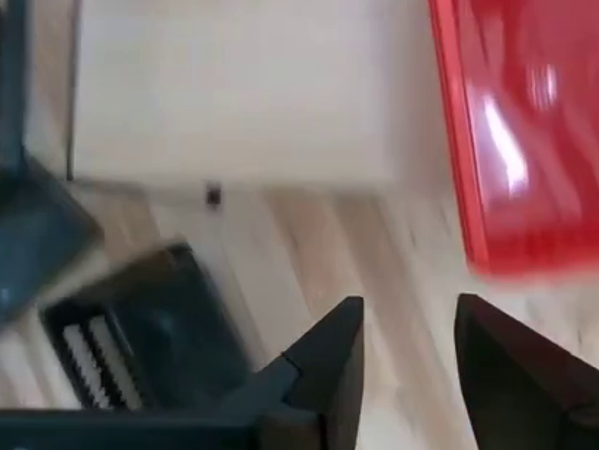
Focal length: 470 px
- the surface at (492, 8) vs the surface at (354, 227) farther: the surface at (354, 227)
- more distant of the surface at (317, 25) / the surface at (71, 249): the surface at (71, 249)
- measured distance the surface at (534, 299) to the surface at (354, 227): 0.150 meters
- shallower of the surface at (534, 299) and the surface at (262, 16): the surface at (262, 16)
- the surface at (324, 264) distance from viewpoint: 0.366 meters
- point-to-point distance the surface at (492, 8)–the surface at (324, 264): 0.220 meters
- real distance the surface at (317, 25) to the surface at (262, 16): 0.027 meters
